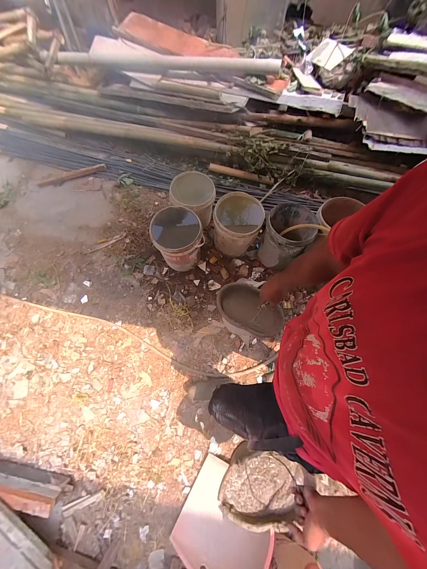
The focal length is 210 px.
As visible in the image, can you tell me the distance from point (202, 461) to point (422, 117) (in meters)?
2.94

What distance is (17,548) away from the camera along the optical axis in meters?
0.87

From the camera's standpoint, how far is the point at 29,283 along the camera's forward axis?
1484 millimetres

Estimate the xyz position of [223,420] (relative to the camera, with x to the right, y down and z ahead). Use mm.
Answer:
(31, 443, 695)

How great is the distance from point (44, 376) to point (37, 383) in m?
0.05

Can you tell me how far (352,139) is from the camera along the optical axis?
1856 mm

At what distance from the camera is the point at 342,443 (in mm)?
267

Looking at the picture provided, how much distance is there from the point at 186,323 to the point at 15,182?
1.93 m

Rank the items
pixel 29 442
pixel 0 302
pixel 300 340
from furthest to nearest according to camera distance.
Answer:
1. pixel 0 302
2. pixel 29 442
3. pixel 300 340

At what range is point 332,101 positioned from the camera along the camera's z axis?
193.1 centimetres

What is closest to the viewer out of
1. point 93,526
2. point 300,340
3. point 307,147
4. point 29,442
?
point 300,340

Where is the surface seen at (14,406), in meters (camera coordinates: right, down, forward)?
(-1.144, 0.700, 1.227)

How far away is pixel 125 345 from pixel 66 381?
1.247 feet

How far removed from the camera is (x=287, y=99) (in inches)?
75.54

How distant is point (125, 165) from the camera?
176.1cm

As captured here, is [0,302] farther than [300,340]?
Yes

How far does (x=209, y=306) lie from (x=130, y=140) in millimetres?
1550

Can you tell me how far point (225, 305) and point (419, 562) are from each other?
835mm

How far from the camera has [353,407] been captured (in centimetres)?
24.7

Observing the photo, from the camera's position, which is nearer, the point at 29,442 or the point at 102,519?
the point at 102,519

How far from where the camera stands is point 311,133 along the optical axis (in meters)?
1.95

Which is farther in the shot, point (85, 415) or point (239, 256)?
point (239, 256)

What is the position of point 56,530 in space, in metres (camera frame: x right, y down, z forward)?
(-0.752, 1.175, 1.021)
